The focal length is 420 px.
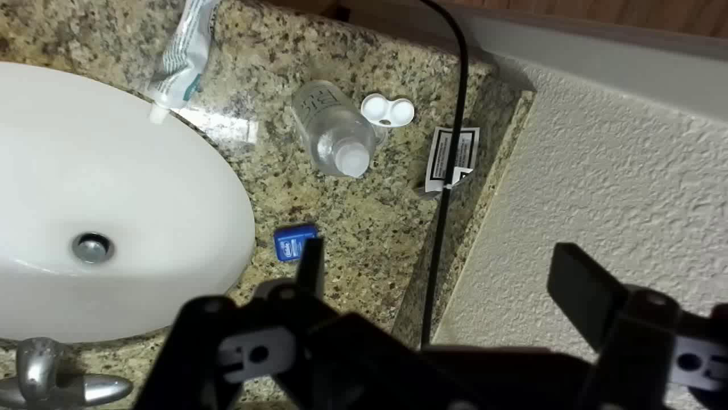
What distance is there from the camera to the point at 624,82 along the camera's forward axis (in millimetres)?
353

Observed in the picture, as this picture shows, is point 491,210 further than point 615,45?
Yes

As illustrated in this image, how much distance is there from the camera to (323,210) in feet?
1.684

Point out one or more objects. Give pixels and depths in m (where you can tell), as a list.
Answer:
- crumpled tube (185, 53): 0.375 m
- white-capped clear bottle (327, 128)
- small blue box (291, 245): 0.510 m

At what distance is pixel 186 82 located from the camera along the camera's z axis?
1.268ft

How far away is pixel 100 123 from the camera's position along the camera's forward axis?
40.7cm

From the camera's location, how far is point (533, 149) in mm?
435

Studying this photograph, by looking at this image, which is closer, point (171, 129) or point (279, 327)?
point (279, 327)

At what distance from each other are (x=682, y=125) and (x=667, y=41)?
7.9cm

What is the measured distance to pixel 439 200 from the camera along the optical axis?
0.547 m

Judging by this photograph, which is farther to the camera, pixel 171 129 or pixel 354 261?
pixel 354 261

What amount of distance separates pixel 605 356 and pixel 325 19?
1.316 ft

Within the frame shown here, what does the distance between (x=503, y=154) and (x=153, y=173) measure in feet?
1.239

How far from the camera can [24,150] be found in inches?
15.85

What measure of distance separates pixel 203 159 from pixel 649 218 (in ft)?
1.381

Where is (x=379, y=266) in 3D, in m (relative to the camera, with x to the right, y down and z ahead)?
(0.022, 0.082, 0.581)

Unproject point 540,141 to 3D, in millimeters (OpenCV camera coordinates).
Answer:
(181, -67, 428)

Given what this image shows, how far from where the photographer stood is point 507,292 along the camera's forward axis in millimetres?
464
